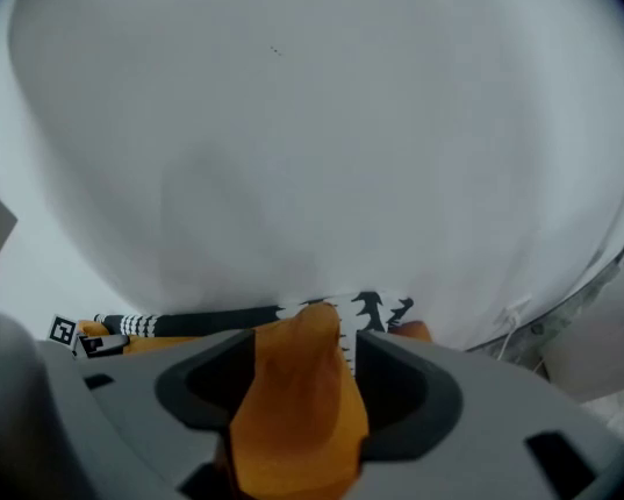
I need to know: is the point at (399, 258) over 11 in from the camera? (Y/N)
N

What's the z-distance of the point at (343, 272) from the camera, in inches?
Around 7.4 in

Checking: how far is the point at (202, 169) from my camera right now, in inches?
Around 4.6 in

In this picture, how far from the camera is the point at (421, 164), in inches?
Around 4.3 in

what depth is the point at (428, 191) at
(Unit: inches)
Around 4.8 in

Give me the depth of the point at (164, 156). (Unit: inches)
Around 4.2 in

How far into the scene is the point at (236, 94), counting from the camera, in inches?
Around 3.3 in

